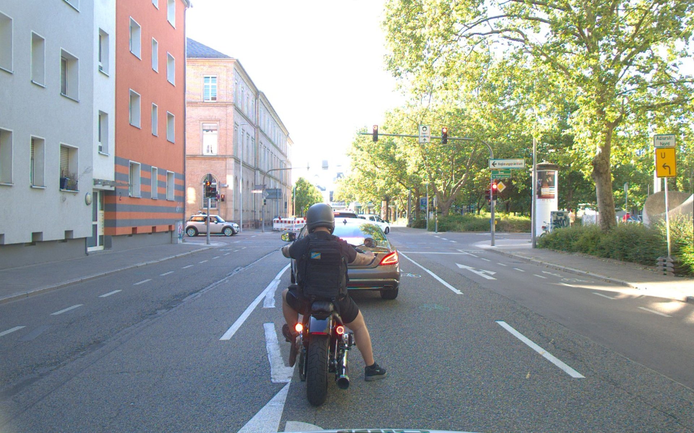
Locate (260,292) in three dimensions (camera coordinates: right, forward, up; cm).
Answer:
(-183, 1157, -151)

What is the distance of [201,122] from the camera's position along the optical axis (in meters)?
48.1

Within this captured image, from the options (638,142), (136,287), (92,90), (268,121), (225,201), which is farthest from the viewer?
(268,121)

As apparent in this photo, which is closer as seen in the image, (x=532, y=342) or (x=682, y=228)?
(x=532, y=342)

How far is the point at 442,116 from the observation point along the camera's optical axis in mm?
57035

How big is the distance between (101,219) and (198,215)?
1850 cm

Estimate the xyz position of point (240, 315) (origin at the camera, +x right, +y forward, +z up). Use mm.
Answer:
(-1725, 9004, -1516)

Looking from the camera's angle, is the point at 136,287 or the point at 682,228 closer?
the point at 136,287

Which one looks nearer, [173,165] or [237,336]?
[237,336]

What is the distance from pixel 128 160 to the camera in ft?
75.6

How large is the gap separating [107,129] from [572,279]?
54.2 ft

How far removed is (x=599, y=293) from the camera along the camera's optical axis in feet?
39.8

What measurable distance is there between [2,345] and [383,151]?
69364 mm

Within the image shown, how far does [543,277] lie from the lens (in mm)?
15122

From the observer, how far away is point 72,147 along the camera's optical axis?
18194 mm

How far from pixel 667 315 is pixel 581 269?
7.76 m

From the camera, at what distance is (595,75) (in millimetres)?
18536

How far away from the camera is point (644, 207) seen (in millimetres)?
18321

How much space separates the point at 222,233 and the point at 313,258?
1420 inches

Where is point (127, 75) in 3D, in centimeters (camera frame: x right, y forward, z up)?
(-882, 2281, 513)

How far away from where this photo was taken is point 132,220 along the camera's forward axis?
2352cm

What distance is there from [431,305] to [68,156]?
45.6 feet

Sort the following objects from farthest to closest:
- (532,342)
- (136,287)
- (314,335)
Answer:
1. (136,287)
2. (532,342)
3. (314,335)
